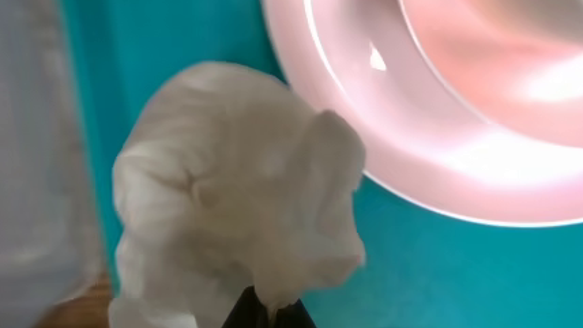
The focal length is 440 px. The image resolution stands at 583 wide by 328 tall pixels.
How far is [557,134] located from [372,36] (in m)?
0.07

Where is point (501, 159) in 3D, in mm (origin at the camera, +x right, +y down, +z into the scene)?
(77, -2, 165)

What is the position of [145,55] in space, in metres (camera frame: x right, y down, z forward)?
(-0.061, -0.045, 0.180)

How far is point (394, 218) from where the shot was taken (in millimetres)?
187

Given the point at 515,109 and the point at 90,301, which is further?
the point at 90,301

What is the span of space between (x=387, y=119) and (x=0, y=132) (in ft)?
0.54

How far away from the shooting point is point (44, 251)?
0.20 meters

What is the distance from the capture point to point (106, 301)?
0.20m

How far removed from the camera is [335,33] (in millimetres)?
162

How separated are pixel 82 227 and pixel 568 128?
19.9cm

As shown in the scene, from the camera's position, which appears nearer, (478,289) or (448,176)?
(448,176)

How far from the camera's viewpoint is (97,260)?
0.645ft

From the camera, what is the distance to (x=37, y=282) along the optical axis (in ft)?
0.66

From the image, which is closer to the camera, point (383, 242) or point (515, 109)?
point (515, 109)

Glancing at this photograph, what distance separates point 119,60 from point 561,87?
0.17 metres

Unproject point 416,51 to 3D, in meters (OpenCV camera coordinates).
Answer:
(0.045, -0.041, 0.163)

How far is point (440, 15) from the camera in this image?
0.533 feet

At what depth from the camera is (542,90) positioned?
0.530 ft

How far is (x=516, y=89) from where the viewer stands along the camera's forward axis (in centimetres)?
16.2

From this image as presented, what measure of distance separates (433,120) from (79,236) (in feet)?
0.52

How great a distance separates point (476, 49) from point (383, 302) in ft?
0.36
